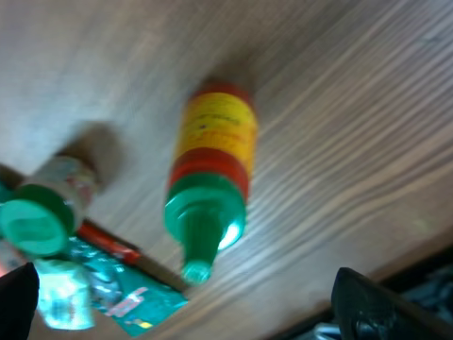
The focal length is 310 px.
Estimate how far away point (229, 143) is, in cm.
17.1
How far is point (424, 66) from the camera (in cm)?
23.2
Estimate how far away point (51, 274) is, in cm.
37.8
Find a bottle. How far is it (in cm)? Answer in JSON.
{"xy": [211, 169], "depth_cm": 14.9}
